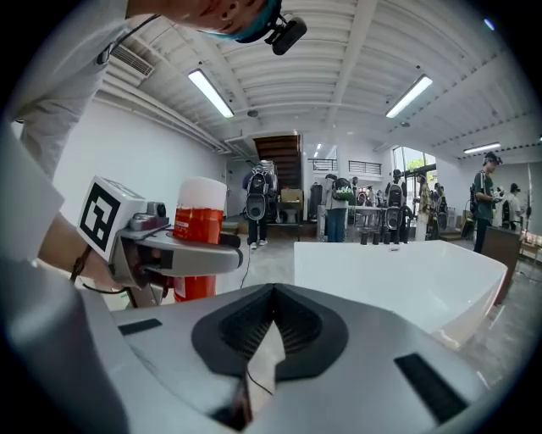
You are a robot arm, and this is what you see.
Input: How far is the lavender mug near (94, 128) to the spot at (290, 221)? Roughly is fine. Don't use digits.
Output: No lavender mug in this image.
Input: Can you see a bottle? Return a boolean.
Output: True
